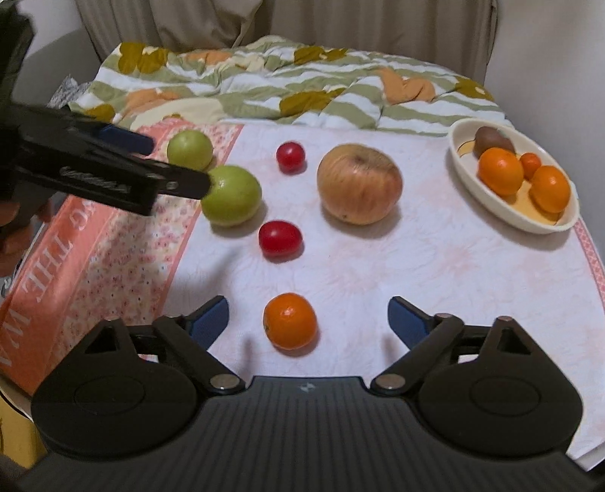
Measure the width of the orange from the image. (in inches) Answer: 1.3
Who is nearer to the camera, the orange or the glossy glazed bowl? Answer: orange
